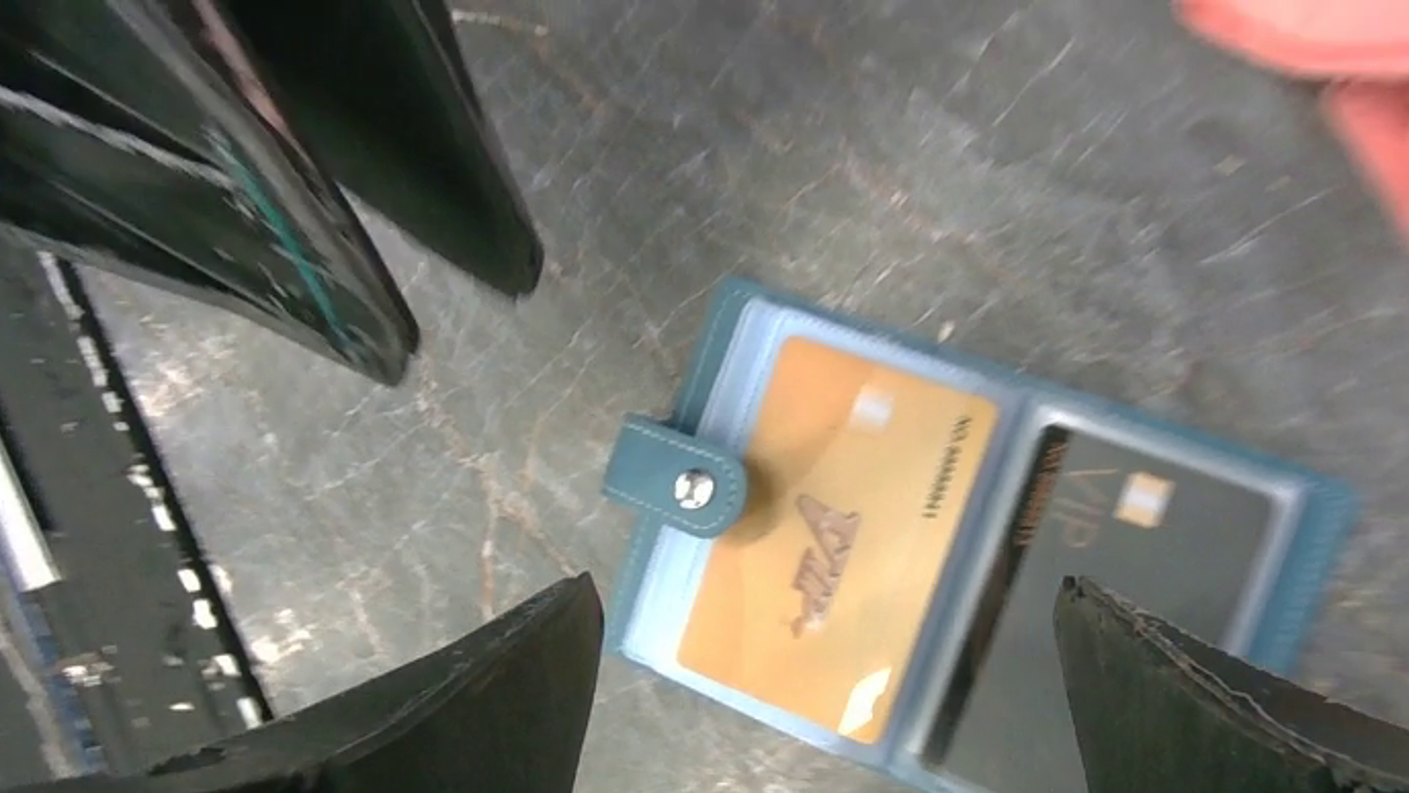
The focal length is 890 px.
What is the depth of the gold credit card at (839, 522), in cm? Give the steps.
Actual size ≈ 8.5 cm
Edge pixels: (775, 705), (893, 370)
Size in the image = √((893 - 775)² + (705 - 370)²) = 355 px
Distance = focal length × actual size / size in the image = 890 × 8.5 / 355 = 21.3 cm
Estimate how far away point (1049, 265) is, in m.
0.212
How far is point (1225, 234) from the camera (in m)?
0.204
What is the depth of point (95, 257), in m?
0.139
